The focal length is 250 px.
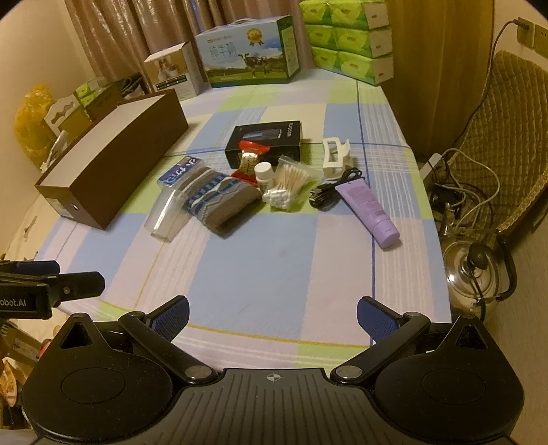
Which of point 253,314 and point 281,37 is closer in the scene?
point 253,314

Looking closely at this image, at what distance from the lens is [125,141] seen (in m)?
0.414

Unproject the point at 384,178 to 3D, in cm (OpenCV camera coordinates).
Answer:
(17.3, -9.1, 37.0)

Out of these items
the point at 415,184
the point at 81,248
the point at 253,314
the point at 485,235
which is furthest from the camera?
the point at 485,235

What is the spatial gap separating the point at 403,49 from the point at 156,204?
82.8 centimetres

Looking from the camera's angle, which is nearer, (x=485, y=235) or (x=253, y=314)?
(x=253, y=314)

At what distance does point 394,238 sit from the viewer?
0.934ft

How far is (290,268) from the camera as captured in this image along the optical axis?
0.308 meters

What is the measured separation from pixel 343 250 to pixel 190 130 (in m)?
0.485

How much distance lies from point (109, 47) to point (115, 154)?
169.9cm

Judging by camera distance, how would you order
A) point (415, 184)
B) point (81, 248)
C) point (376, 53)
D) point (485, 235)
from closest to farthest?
point (415, 184), point (81, 248), point (376, 53), point (485, 235)

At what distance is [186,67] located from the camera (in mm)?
626

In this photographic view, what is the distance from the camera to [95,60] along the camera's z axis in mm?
1210

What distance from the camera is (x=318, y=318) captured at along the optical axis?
0.265 meters

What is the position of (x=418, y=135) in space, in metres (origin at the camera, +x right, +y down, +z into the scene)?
(0.556, -0.387, 0.822)

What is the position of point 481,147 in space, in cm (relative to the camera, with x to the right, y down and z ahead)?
(67.7, -28.9, 59.7)

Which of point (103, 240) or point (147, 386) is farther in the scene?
point (103, 240)

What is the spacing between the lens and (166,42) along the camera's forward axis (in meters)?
1.213

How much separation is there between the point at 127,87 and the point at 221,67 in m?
1.052

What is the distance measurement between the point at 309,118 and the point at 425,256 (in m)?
0.378

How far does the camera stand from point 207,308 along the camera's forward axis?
11.56 inches

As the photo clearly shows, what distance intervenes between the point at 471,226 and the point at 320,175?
58.5 centimetres

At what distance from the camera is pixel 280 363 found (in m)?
0.241
